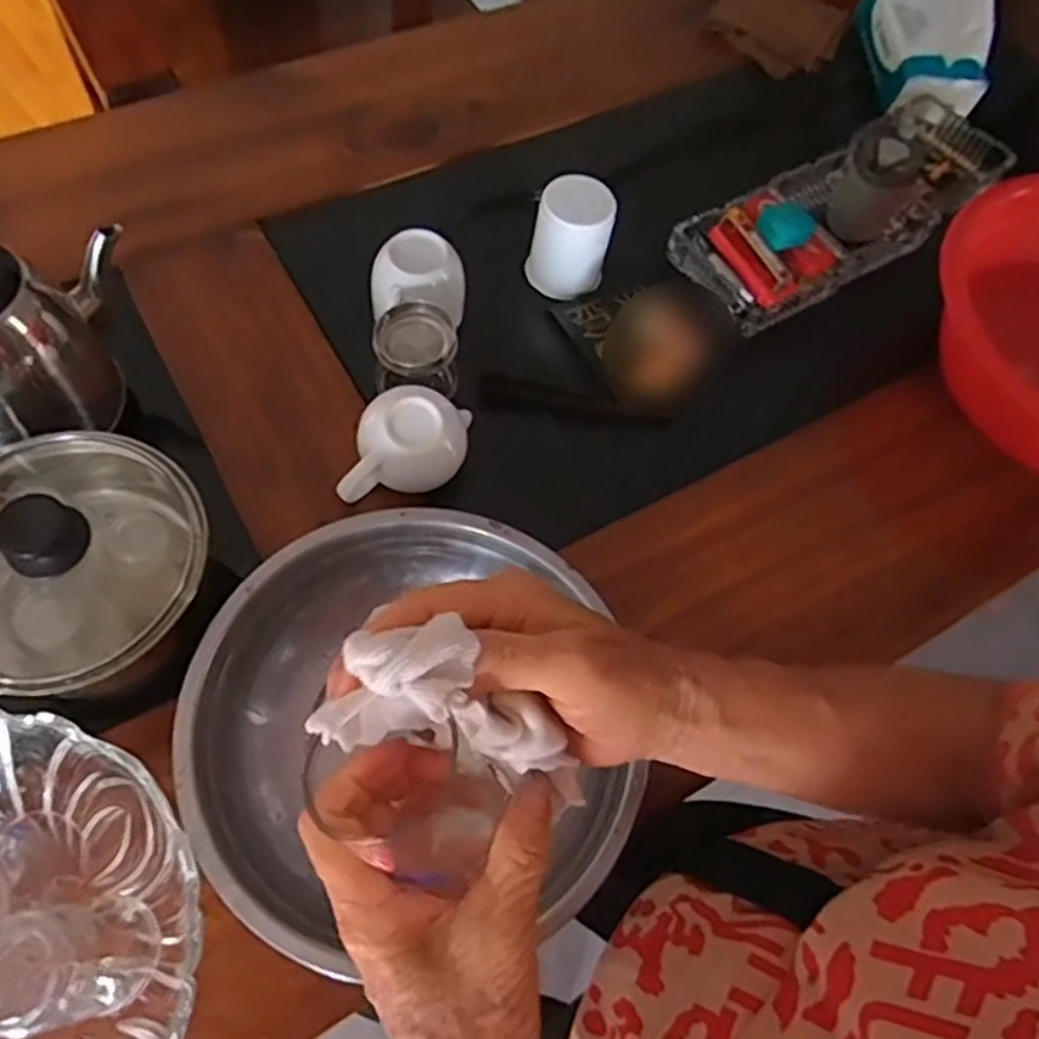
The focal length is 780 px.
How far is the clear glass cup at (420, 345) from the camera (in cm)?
60.4
